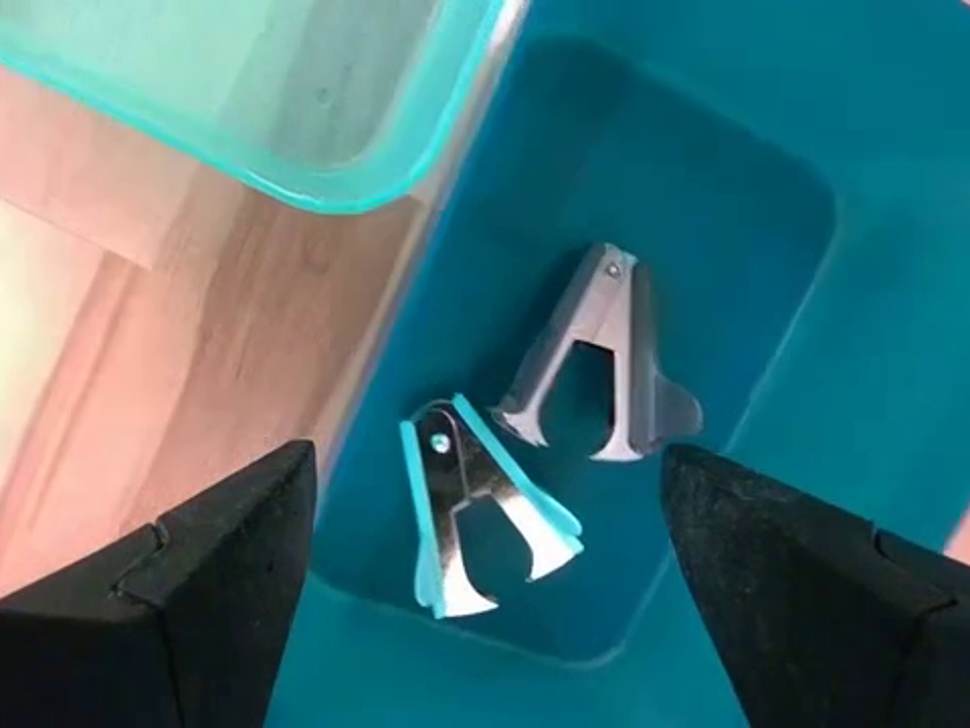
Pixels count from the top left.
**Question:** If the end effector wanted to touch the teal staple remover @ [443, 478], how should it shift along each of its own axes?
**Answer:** Left: 0.7 centimetres, then down: 3.1 centimetres, then forward: 5.7 centimetres.

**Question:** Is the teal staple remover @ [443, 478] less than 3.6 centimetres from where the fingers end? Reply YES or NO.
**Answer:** NO.

